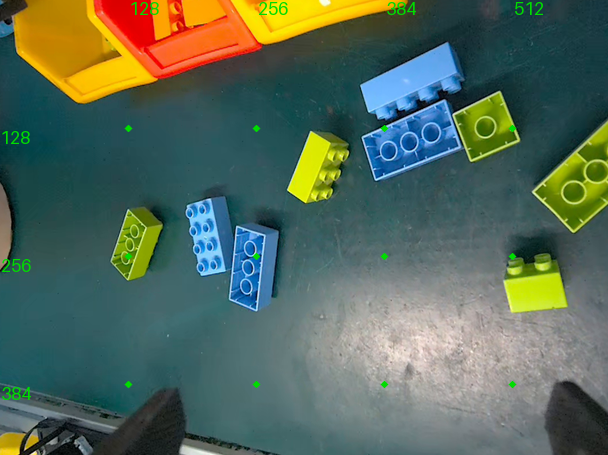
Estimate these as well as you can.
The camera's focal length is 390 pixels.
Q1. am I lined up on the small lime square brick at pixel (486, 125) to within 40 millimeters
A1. No

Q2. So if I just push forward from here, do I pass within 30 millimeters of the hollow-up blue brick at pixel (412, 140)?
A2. No

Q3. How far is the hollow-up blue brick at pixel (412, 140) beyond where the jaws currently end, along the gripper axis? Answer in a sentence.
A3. The hollow-up blue brick at pixel (412, 140) is 194 millimeters ahead.

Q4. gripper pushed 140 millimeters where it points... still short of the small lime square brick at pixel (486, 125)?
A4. Yes

